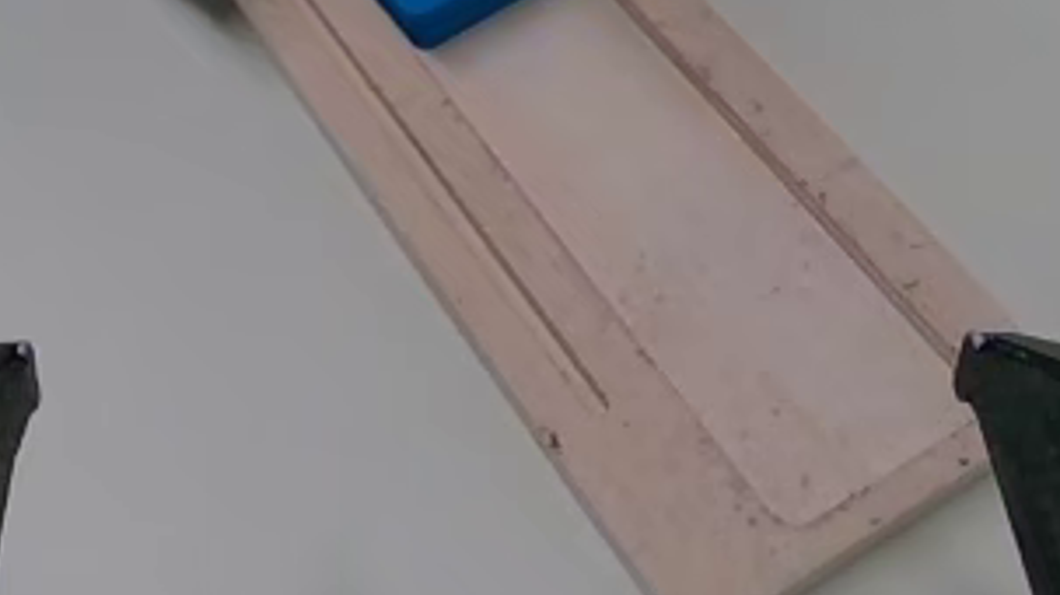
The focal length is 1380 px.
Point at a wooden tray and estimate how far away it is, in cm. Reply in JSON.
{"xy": [715, 320], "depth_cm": 20.1}
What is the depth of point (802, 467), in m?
0.189
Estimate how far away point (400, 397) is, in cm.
20.6
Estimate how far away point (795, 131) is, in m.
0.213
